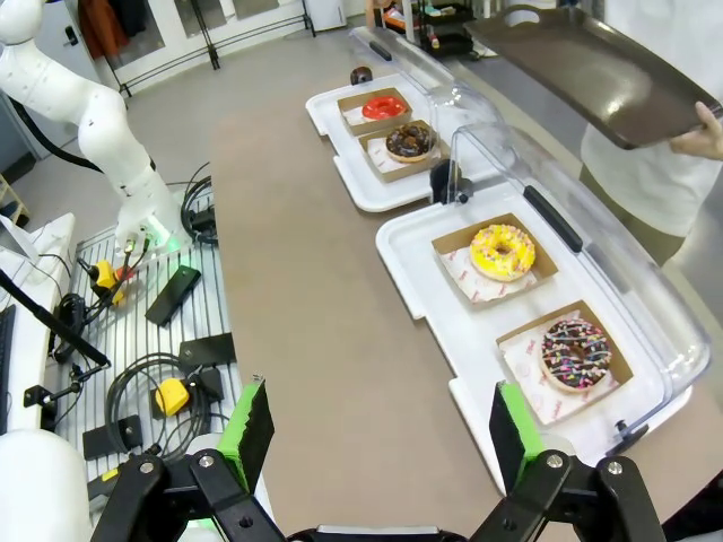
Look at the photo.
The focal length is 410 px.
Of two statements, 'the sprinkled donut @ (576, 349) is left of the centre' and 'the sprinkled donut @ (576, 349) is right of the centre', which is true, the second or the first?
the second

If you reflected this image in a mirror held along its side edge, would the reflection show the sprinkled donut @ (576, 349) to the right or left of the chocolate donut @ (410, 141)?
left

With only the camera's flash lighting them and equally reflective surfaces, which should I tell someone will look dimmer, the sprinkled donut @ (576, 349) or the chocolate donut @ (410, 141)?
the chocolate donut

